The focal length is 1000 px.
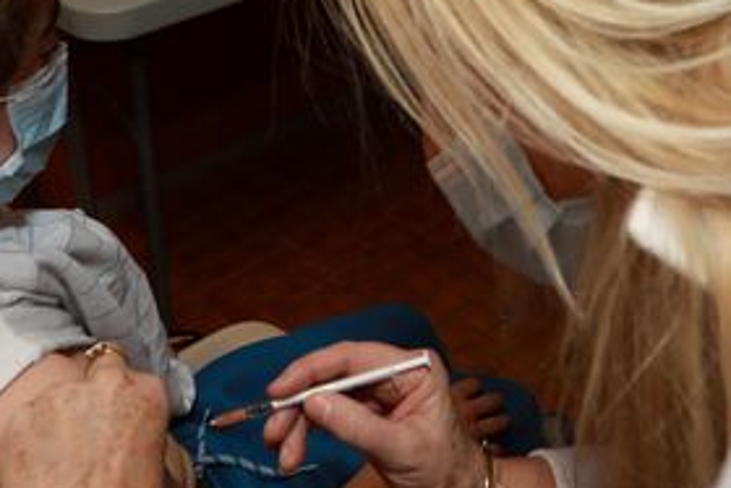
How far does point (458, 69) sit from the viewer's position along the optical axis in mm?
633

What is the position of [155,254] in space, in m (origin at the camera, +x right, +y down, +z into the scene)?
(-0.37, 0.02, 1.75)

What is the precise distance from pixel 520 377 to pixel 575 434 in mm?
1069

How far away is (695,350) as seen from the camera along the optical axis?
65cm

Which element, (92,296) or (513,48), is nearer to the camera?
(513,48)

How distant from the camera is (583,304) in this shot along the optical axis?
2.36 ft

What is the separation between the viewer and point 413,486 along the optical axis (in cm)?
84

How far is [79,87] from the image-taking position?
2074mm

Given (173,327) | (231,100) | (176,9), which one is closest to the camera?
(176,9)

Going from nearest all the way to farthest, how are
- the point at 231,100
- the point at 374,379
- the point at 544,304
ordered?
the point at 374,379, the point at 544,304, the point at 231,100

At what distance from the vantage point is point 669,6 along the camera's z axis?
1.83 feet

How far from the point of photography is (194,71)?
2.37 m

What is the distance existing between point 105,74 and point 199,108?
0.32 metres

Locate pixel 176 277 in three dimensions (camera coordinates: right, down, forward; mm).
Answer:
(-426, 75, 2221)

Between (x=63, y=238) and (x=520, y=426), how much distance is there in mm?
502

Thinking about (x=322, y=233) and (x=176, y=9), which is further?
(x=322, y=233)

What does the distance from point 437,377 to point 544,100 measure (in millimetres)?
352

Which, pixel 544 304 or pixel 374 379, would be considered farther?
pixel 544 304

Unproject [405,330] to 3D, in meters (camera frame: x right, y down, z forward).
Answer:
(0.04, 0.09, 1.10)

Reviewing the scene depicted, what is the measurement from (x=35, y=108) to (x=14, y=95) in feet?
0.10

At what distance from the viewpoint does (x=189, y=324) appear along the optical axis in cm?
207

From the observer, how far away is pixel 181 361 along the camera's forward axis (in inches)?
44.9

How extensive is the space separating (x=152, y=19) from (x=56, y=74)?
56cm
